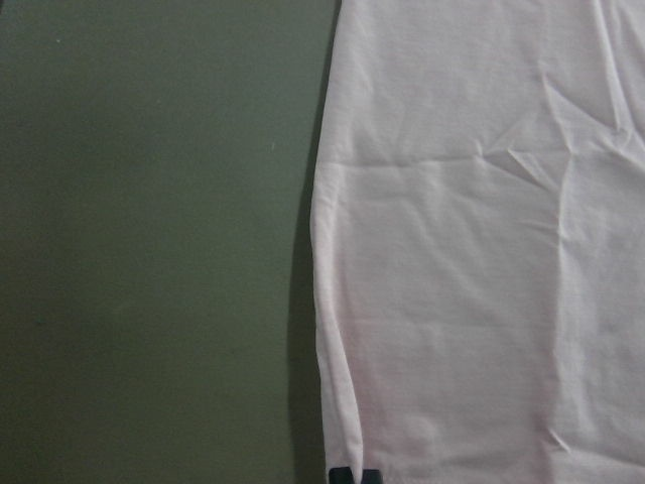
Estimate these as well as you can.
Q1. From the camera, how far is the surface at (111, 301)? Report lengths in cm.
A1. 16.7 centimeters

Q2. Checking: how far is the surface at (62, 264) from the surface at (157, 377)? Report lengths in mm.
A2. 53 millimeters

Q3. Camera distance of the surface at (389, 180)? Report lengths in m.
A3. 0.187 meters

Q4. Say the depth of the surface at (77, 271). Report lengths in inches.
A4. 6.6 inches

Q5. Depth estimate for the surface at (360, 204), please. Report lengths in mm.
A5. 184 millimeters

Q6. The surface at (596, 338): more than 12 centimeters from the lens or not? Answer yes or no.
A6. Yes

